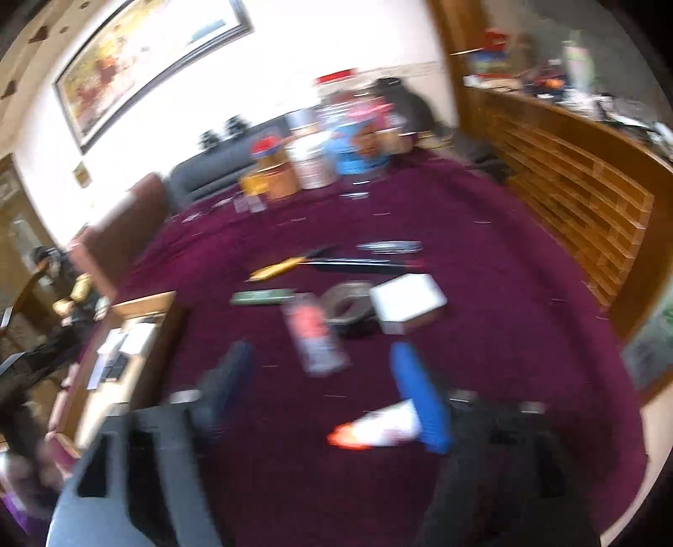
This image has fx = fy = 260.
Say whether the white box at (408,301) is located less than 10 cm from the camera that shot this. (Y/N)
N

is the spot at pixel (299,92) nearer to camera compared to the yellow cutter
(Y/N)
N

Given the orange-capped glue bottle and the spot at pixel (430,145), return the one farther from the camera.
spot at pixel (430,145)

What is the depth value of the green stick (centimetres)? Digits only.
31

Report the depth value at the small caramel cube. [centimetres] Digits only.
small caramel cube not visible

